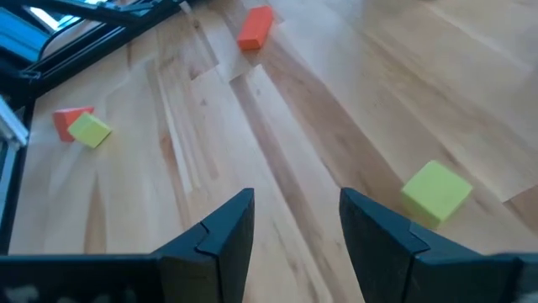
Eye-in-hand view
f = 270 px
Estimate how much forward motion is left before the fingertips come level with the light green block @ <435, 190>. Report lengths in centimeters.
5.9
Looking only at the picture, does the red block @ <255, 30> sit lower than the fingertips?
no
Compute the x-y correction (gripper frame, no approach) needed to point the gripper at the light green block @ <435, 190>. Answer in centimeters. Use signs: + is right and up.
(+9.3, -2.8)
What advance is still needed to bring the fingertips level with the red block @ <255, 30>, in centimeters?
27.7
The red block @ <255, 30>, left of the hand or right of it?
left
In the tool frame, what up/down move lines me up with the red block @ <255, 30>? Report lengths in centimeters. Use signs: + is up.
+7.9
